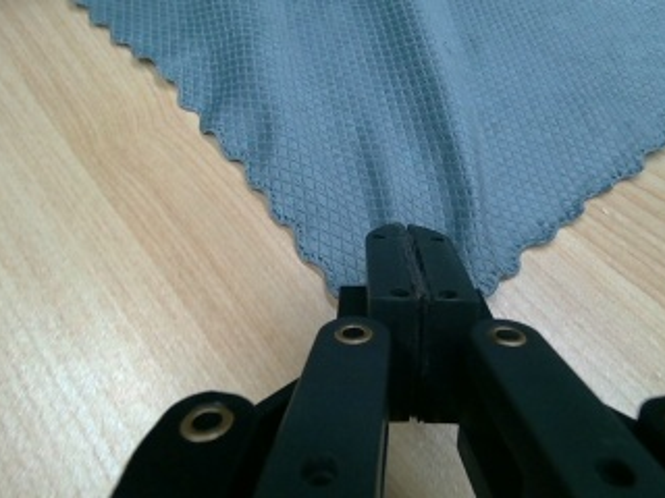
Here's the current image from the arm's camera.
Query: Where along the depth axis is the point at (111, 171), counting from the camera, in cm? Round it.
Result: 13cm
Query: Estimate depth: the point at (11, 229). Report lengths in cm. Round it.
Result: 12cm
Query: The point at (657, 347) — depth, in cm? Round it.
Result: 10cm
